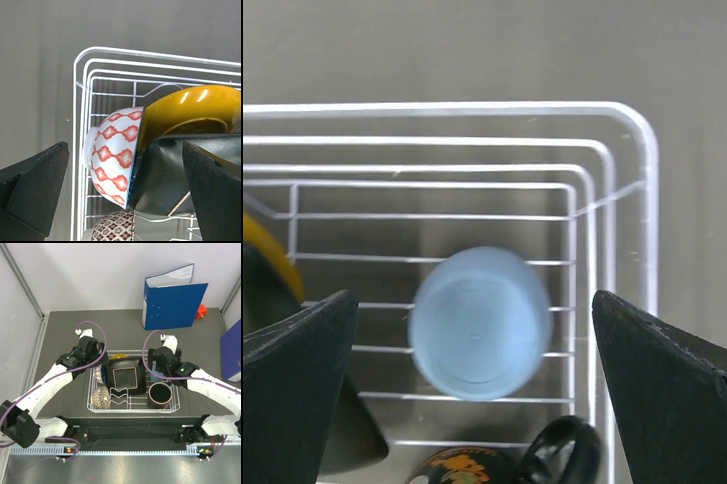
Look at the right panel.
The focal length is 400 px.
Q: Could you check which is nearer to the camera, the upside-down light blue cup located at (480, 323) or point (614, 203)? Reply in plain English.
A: It's the upside-down light blue cup located at (480, 323).
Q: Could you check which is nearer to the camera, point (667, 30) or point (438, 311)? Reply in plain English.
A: It's point (438, 311).
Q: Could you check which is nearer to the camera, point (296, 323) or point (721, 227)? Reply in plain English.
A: It's point (296, 323).
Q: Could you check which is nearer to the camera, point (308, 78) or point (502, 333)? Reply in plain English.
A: It's point (502, 333).
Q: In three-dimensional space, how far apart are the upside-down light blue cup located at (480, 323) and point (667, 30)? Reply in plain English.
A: Roughly 26 cm in a straight line.
